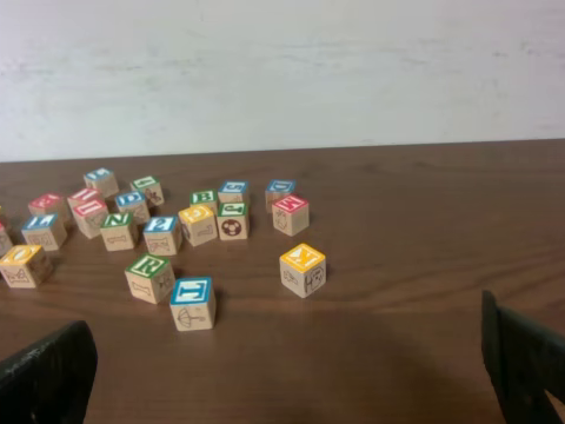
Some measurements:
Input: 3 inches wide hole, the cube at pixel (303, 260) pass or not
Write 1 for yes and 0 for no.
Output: 1
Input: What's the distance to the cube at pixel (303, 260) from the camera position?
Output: 0.333 meters
